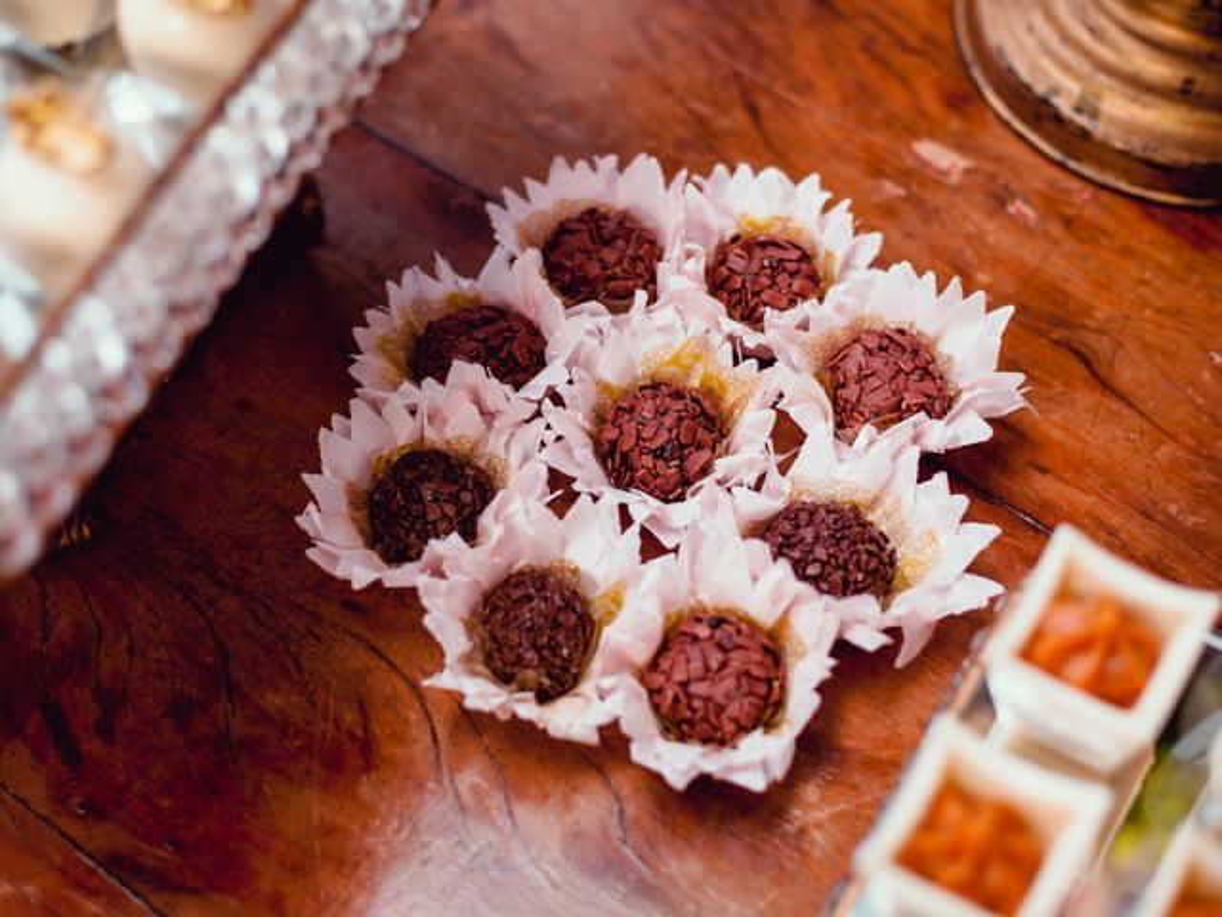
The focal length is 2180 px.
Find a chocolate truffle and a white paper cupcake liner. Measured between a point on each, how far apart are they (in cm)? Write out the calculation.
Chocolate truffle: at (715, 679), depth ≈ 45.6 cm
White paper cupcake liner: at (718, 591), depth ≈ 47.0 cm
Offset across the image ≈ 1.8 cm
Depth offset = 47.0 - 45.6 = 1.4 cm
Straight-line distance = √(offset across the image² + depth offset²) = √(1.8² + 1.4²) = 2.3 cm
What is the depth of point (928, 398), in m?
0.501
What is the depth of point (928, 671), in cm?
48.7
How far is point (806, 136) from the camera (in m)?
0.573
